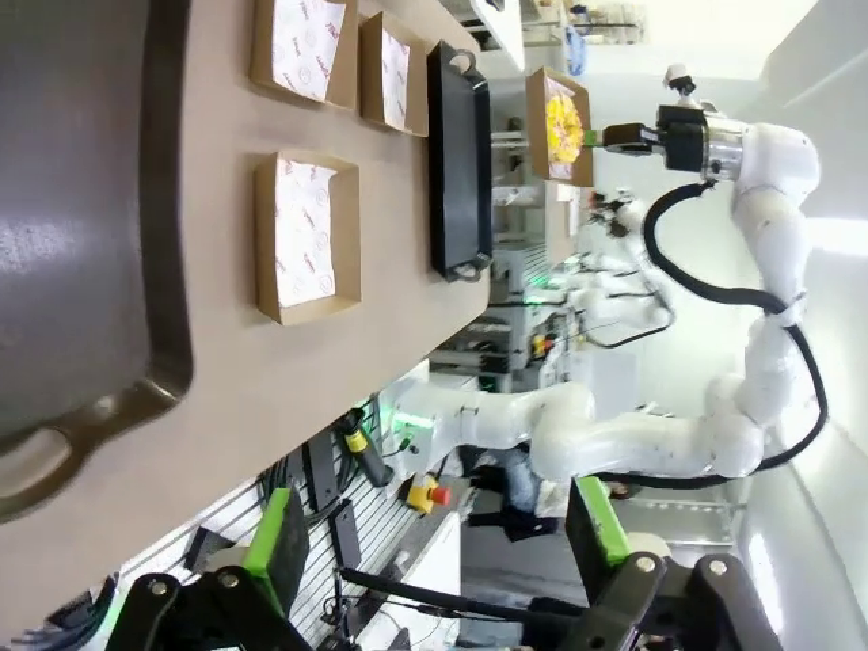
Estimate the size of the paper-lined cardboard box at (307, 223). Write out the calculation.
Physical size: about 15.1 cm
Endpoints: (306, 150), (309, 320)
Size in pixels = sqrt((309 - 306)^2 + (320 - 150)^2) = 170 px
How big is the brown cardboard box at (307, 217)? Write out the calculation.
Physical size: about 15.1 cm
Endpoints: (306, 150), (309, 320)
Size in pixels = sqrt((309 - 306)^2 + (320 - 150)^2) = 170 px
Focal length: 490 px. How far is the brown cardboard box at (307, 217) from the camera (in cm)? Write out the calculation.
Depth = focal length * physical size / size in pixels = 490 * 15.1 / 170 = 43.5 cm
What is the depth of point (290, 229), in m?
0.42
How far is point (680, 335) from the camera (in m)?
4.07
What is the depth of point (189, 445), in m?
0.33
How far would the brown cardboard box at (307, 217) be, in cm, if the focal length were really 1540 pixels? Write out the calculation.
Depth = focal length * physical size / size in pixels = 1540 * 15.1 / 170 = 136.8 cm
